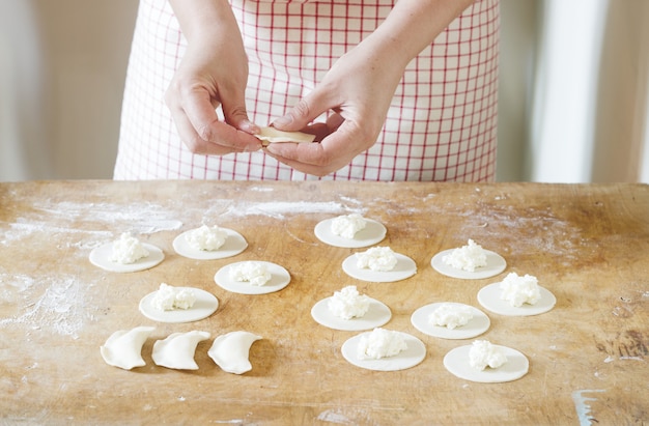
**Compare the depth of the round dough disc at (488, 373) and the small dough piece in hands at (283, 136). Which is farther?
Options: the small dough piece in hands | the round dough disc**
the small dough piece in hands

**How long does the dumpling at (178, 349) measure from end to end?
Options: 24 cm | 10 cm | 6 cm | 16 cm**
6 cm

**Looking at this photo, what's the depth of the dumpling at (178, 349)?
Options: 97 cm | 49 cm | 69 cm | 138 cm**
138 cm

